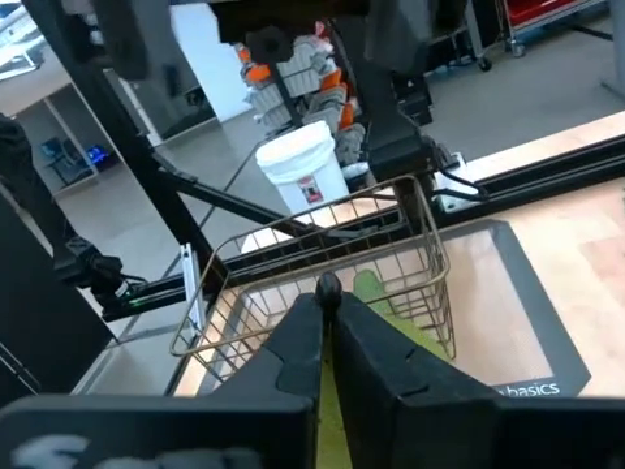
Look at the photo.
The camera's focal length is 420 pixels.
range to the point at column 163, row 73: 5 inches.
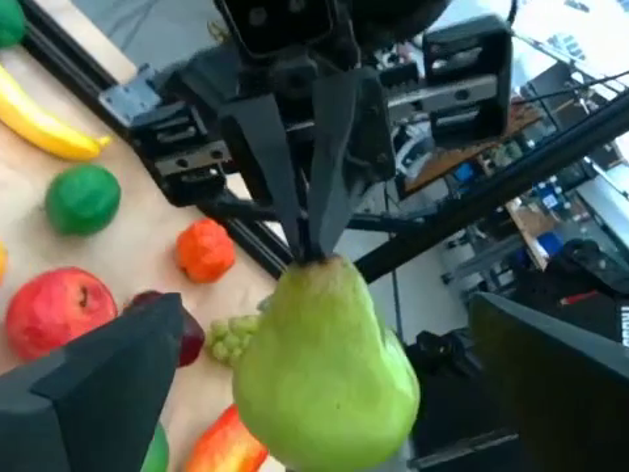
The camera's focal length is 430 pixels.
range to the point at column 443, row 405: 94 inches.
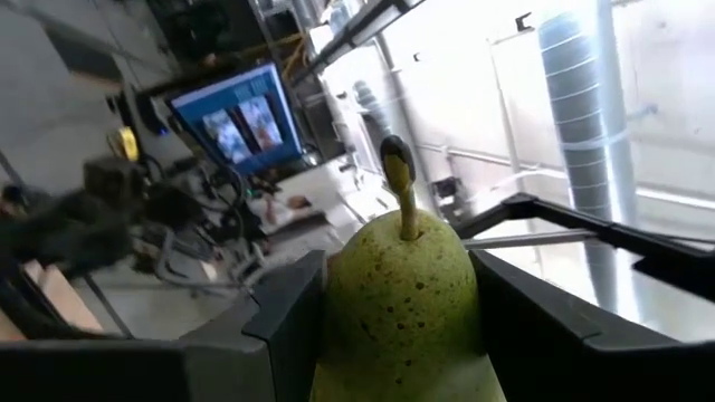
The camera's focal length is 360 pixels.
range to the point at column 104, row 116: 131 inches.
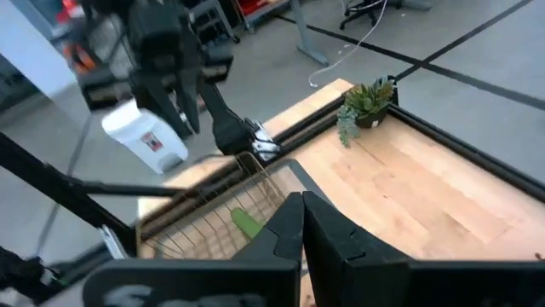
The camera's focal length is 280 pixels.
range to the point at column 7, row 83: 184 inches.
